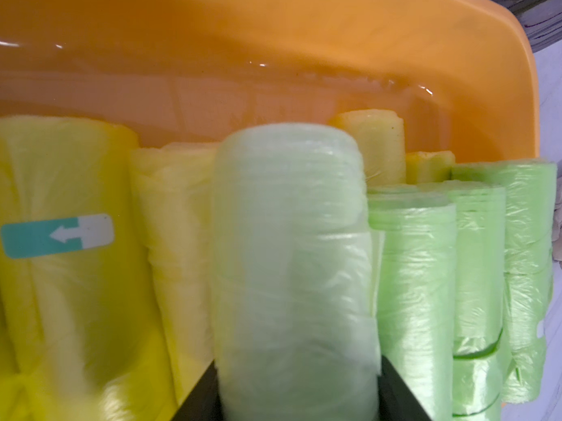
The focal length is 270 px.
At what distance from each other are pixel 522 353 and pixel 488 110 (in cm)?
16.2

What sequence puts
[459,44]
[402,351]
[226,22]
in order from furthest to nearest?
[459,44]
[226,22]
[402,351]

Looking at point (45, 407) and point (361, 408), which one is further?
point (45, 407)

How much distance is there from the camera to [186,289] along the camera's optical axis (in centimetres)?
10.2

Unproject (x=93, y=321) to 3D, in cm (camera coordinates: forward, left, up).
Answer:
(9.8, 6.1, -3.5)

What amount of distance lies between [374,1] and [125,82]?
0.125 meters

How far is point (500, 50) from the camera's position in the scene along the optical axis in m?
0.164

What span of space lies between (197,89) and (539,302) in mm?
214

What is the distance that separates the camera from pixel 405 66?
18.9 cm

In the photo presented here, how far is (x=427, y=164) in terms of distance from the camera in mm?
161

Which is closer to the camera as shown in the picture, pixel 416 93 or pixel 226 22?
pixel 226 22

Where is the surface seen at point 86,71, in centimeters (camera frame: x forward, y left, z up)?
(13.4, 8.5, 5.8)

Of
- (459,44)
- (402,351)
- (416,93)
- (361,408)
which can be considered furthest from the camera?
(416,93)

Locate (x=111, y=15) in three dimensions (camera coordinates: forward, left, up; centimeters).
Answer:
(12.4, 6.9, 7.5)

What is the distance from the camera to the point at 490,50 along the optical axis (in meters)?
0.167

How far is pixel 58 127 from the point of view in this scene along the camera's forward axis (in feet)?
0.306

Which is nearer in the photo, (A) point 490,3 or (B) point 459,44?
(A) point 490,3

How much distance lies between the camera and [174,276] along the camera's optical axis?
10.2 centimetres

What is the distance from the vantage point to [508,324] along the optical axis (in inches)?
5.21

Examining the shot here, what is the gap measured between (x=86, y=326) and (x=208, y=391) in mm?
50

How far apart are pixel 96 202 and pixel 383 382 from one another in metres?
0.104

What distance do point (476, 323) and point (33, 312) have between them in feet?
0.547

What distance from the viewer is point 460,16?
5.69 inches
